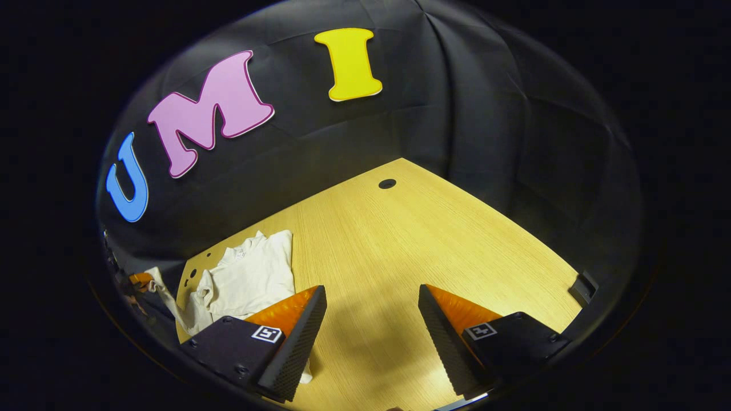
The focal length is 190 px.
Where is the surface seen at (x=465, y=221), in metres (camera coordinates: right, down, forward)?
(0.193, 0.024, 0.319)

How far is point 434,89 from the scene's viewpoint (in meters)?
0.451

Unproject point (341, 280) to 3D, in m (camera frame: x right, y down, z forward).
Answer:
(-0.044, 0.141, 0.299)

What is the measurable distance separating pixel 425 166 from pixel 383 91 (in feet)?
1.155

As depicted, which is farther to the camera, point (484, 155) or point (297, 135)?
point (484, 155)

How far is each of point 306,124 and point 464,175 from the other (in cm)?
55.4

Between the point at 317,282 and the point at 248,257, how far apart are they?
0.267m

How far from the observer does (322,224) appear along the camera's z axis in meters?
0.455

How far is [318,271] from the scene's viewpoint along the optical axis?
1.086ft

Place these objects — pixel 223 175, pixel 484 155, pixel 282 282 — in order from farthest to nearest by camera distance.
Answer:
pixel 484 155 → pixel 223 175 → pixel 282 282

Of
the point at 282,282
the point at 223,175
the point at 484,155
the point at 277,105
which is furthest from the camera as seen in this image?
the point at 484,155

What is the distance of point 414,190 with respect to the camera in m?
0.461

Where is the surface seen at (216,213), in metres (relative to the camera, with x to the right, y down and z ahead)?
(-0.513, 0.014, 0.471)

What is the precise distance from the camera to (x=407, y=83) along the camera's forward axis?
44.1 centimetres

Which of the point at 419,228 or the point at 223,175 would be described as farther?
the point at 223,175

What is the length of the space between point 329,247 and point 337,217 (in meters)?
0.106

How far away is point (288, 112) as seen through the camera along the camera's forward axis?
15.16 inches

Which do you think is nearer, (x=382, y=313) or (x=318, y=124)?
(x=382, y=313)

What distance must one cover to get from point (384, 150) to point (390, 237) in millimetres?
388

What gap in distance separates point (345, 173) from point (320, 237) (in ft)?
0.941

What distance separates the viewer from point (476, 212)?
0.327 metres

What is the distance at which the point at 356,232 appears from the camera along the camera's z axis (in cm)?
39.4

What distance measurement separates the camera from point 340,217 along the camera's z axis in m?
0.455
